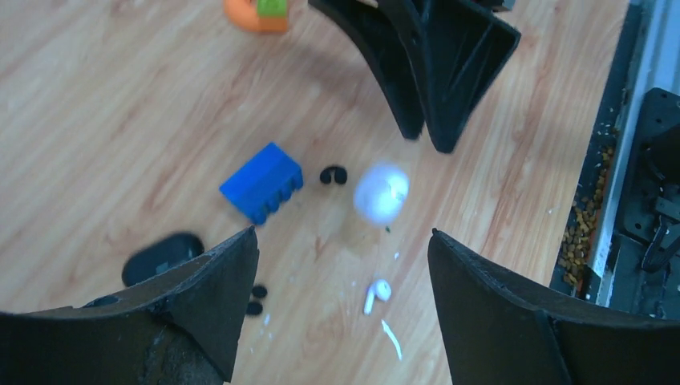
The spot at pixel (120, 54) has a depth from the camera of 38.4 centimetres.
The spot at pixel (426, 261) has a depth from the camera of 31.8 centimetres.
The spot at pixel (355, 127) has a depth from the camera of 36.7 centimetres.
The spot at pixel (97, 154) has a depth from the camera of 33.8 centimetres.
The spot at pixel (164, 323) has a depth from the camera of 7.1 centimetres.
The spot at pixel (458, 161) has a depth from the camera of 35.9 centimetres.
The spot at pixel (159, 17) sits 40.7 centimetres from the camera.
